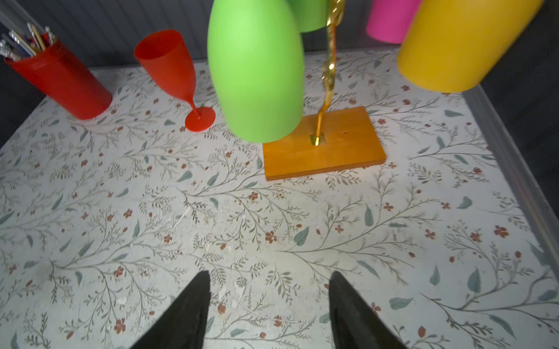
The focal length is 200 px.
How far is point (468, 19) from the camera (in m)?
0.146
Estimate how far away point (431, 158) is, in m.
0.345
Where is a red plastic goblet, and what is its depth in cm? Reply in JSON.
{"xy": [167, 62], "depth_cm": 31.8}
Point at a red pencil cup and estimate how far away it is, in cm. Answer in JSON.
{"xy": [55, 70], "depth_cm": 42.6}
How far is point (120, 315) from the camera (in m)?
0.295
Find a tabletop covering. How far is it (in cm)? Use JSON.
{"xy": [134, 202], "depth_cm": 38.4}
